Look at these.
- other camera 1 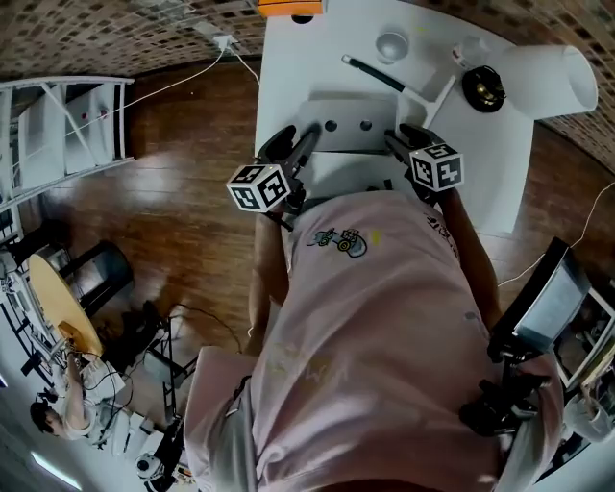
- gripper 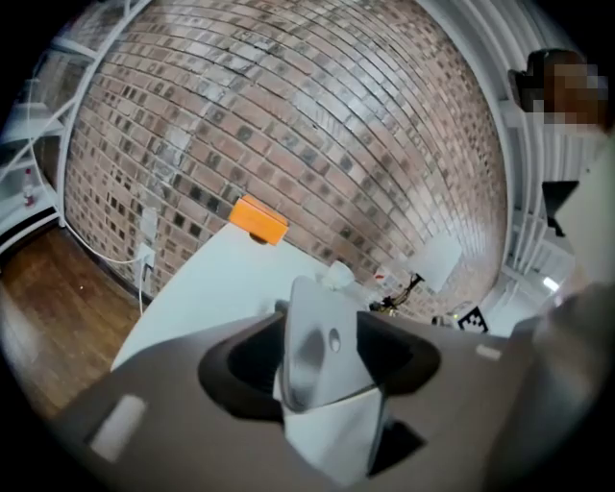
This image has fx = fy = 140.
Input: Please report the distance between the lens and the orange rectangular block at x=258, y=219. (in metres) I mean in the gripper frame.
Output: 0.349 m
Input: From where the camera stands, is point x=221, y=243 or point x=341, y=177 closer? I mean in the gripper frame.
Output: point x=221, y=243
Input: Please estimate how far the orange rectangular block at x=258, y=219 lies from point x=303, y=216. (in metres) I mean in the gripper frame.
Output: 0.154 m
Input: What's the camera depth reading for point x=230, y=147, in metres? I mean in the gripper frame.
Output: 0.330 m
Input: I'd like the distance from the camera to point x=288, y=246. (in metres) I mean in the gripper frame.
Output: 0.470 m
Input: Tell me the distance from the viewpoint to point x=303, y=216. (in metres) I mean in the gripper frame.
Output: 0.457 m
